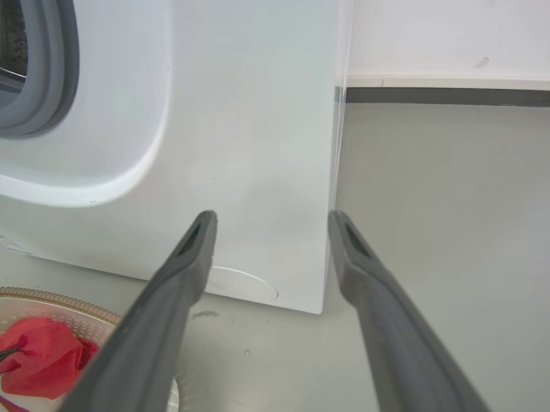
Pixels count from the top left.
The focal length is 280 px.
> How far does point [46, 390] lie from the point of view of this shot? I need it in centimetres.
31.3 centimeters.
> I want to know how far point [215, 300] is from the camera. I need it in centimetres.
45.4 centimeters.
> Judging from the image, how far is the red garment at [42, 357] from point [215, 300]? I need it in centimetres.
23.0 centimeters.
